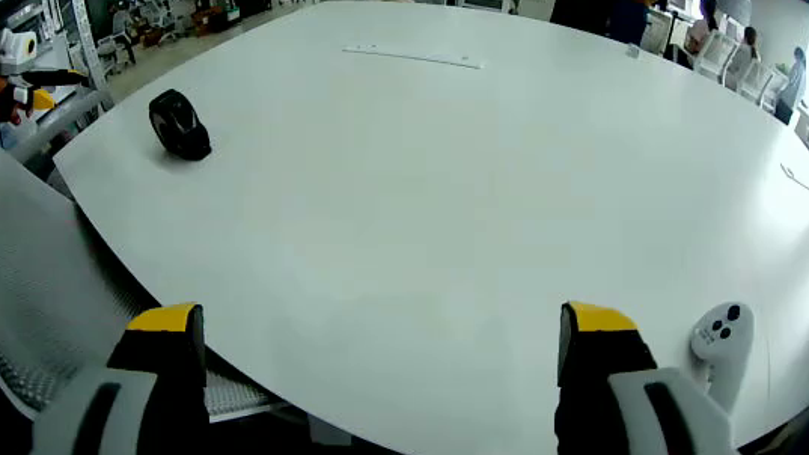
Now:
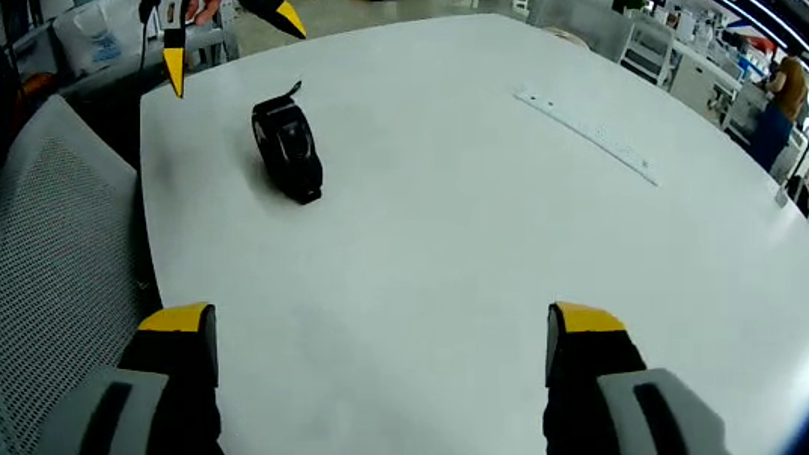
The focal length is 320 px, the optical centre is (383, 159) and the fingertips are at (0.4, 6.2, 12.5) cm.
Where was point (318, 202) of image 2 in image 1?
[212, 155]
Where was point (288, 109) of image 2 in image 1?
[173, 94]
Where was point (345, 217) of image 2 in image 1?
[240, 165]
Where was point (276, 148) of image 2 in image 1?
[172, 126]
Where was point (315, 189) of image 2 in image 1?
[206, 146]
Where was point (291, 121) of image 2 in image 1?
[177, 100]
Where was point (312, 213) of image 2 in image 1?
[210, 165]
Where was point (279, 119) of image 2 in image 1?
[169, 102]
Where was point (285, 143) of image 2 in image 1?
[178, 118]
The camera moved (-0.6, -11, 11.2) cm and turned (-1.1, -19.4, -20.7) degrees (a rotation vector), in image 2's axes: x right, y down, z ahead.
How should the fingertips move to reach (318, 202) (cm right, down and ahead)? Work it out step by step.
Match in image 1: (212, 155)
Lens distortion: too large to triangulate
Depth ≈ 31.7 cm
Right of the camera ≈ -6.5 cm
Down from the camera ≈ 4.4 cm
Offset = (right, down, depth) - fingertips = (-6.5, 4.4, 31.7) - (0.4, 6.2, 12.5) = (-6.9, -1.8, 19.2) cm
Is that point where the fingertips would close? no
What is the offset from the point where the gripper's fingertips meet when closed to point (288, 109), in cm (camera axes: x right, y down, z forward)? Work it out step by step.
Match in image 1: (173, 94)
Lens distortion: too large to triangulate
Depth ≈ 29.4 cm
Right of the camera ≈ -9.1 cm
Down from the camera ≈ -4.8 cm
Offset = (right, down, depth) - fingertips = (-9.1, -4.8, 29.4) - (0.4, 6.2, 12.5) = (-9.5, -11.0, 16.9) cm
Is that point where the fingertips would close? no
